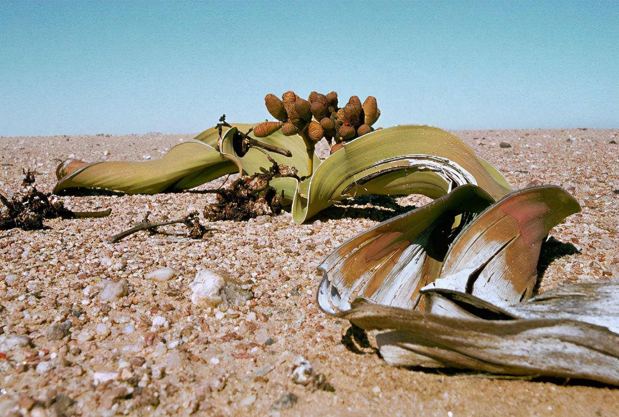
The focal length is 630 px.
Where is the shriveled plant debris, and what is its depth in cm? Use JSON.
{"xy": [153, 226], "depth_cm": 74.1}
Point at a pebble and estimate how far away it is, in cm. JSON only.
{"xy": [218, 291], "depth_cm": 58.7}
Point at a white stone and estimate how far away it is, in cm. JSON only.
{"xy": [206, 289], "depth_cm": 58.9}
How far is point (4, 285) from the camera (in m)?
0.608
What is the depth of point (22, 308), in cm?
56.9
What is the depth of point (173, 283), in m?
0.615
